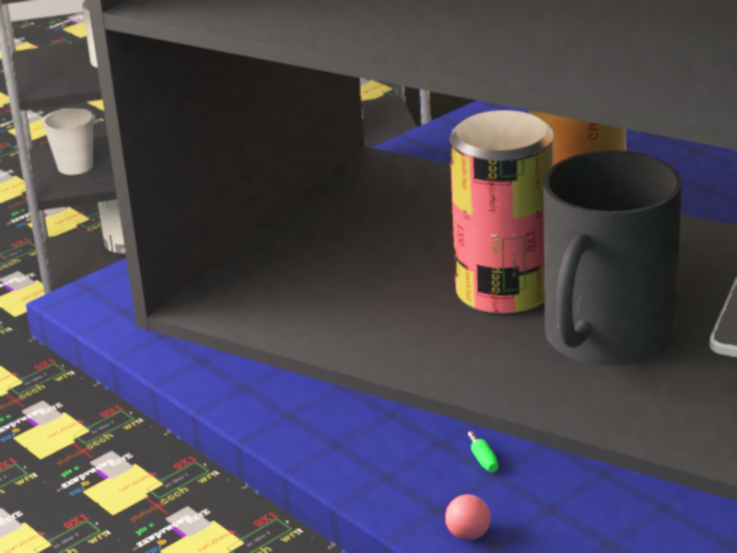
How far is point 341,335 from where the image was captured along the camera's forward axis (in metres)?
1.147

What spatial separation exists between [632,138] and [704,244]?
0.194 m

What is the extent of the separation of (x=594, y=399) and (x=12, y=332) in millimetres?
1543

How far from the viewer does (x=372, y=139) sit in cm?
255.1

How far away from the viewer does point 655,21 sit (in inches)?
39.63

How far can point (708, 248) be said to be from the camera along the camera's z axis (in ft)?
3.989

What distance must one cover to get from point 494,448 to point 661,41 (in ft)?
0.852

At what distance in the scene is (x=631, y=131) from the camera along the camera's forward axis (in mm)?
1404

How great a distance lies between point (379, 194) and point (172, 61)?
23.3 cm

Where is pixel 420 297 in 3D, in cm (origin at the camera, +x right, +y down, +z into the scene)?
(3.5, 1.4, 118.3)

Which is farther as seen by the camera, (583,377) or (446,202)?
(446,202)

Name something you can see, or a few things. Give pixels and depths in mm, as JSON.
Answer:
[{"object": "ball", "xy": [468, 517], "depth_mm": 960}, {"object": "plug", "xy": [483, 452], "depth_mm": 1029}]

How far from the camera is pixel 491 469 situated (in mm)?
1024

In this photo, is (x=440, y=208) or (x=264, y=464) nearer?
(x=264, y=464)

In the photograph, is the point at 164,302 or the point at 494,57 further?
the point at 164,302

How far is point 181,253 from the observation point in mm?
1201

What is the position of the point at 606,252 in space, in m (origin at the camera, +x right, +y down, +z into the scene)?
(0.144, -0.015, 1.056)

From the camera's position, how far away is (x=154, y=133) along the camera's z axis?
3.749ft
